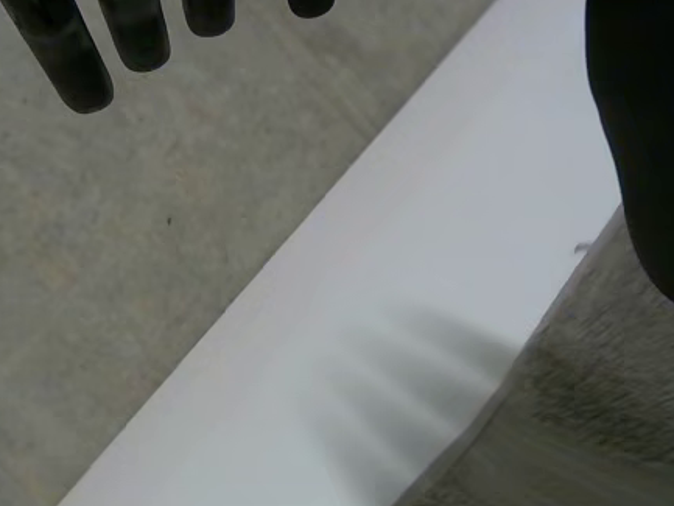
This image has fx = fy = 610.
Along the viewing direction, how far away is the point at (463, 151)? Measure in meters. approximately 0.453 m
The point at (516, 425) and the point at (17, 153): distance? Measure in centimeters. approximately 47.2 cm
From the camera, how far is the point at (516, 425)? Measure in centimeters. approximately 24.3 cm
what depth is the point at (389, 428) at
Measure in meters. approximately 0.297 m
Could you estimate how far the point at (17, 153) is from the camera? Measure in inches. approximately 20.5 in
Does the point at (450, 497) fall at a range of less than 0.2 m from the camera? no
